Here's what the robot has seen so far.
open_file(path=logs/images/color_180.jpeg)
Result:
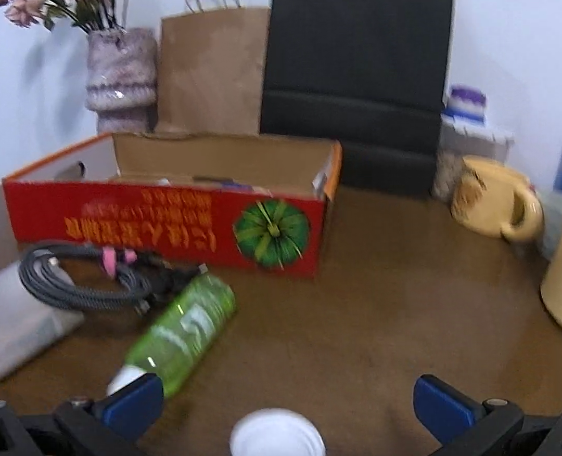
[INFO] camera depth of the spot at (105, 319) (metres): 0.245
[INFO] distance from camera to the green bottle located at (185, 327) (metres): 0.203
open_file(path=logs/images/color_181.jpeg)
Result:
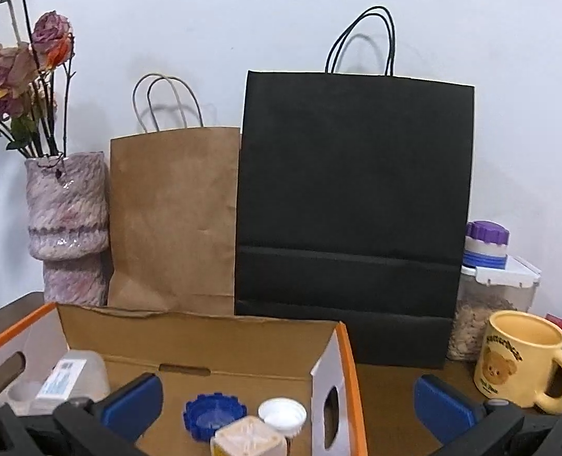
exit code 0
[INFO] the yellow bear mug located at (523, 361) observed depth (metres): 0.311
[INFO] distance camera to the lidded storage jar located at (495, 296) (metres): 0.396
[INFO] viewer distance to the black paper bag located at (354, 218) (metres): 0.407
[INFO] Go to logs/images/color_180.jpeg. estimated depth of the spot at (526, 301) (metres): 0.299
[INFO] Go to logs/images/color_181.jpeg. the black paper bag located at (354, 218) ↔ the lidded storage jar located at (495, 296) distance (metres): 0.191
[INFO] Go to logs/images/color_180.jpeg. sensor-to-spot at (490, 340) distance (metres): 0.248
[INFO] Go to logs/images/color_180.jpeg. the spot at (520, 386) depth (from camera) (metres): 0.204
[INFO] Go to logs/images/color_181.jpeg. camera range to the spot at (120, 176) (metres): 0.523
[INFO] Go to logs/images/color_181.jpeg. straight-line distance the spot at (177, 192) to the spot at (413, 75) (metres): 0.348
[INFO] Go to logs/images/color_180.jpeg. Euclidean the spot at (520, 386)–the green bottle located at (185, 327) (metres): 0.217
